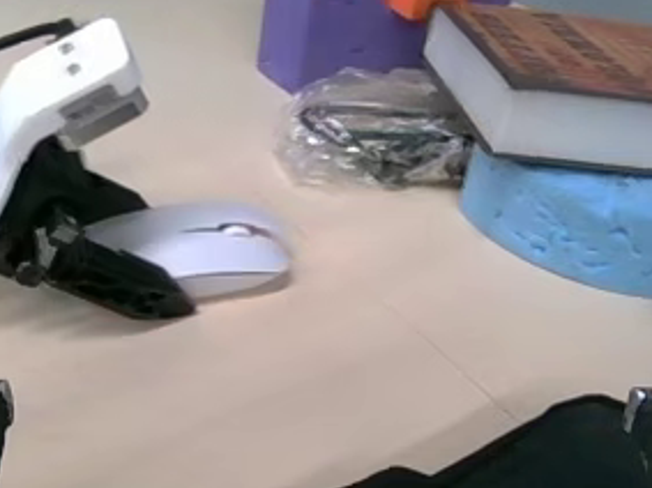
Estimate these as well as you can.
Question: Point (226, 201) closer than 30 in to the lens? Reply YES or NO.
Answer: YES

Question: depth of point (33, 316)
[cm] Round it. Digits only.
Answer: 38

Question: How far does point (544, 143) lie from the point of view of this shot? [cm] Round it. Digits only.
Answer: 47

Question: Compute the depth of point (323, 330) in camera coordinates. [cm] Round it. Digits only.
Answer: 41

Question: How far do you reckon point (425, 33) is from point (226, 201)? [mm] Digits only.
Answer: 246

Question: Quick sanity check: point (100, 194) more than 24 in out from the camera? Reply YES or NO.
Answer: NO

